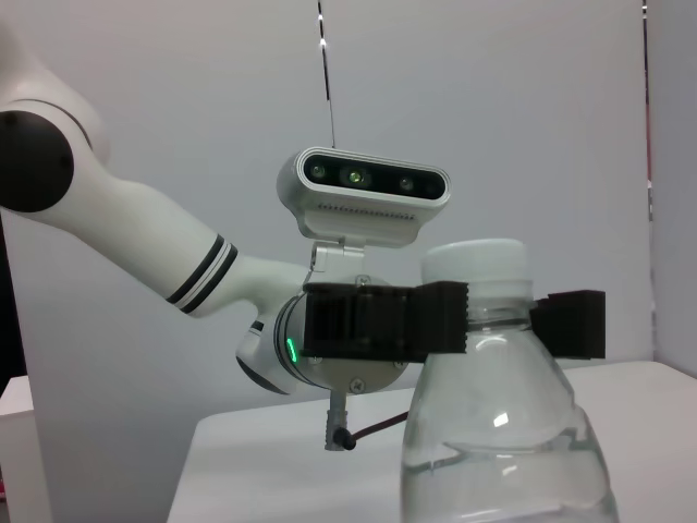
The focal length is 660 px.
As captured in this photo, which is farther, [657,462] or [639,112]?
[639,112]

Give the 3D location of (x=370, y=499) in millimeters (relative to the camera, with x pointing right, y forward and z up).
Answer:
(13, 579, -206)

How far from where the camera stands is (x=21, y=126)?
1.265 feet

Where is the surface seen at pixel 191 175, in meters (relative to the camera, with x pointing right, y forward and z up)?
(-0.200, 0.804, 0.106)

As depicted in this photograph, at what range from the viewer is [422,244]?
33.55 inches

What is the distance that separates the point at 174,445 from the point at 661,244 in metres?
0.672

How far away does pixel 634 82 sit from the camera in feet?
2.773

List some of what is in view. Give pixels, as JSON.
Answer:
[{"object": "bottle", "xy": [501, 447]}]

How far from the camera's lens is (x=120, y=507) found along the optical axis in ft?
2.775

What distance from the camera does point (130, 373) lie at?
82.6 cm

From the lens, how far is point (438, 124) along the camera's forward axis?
82.9 centimetres

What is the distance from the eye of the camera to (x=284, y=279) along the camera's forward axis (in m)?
0.499

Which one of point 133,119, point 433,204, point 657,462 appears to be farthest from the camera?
point 133,119

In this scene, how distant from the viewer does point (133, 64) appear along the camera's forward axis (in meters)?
0.778

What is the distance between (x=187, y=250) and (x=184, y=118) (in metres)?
0.385

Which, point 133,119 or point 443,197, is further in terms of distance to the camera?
point 133,119

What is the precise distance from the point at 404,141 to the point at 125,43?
13.71 inches

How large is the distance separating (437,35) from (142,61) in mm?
354
